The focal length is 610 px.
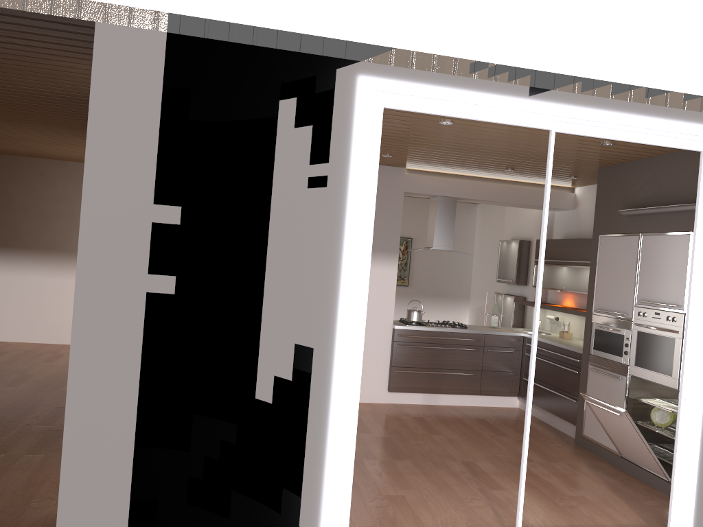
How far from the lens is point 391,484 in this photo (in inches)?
176

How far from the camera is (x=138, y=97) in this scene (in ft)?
10.1

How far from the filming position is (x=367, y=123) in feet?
10.9

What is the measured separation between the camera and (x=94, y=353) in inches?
121

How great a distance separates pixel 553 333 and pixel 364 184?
493 centimetres

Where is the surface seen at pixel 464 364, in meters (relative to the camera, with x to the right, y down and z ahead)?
(1.31, 1.17, 7.06)

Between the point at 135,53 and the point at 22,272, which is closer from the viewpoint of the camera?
the point at 135,53

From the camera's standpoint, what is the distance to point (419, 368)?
696 centimetres

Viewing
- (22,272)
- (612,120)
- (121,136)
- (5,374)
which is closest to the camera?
(121,136)

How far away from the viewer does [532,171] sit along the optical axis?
6436 mm

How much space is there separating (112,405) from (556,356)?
15.8ft

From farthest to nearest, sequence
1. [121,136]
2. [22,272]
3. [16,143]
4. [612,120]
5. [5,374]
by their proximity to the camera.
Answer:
[22,272] > [16,143] > [5,374] > [612,120] > [121,136]

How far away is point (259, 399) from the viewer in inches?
128

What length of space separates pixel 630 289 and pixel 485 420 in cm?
215

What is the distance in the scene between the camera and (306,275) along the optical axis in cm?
327

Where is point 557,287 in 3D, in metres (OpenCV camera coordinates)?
(2.38, 0.27, 7.03)

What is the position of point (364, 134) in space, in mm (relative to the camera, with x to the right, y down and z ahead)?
(69, -705, 3318)

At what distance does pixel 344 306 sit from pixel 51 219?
7155 millimetres

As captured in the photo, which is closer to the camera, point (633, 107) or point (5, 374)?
point (633, 107)

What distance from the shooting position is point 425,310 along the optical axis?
398 inches

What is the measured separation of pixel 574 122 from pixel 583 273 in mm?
3301

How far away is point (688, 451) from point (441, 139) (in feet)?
9.68

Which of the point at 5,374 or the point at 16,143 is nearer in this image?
the point at 5,374
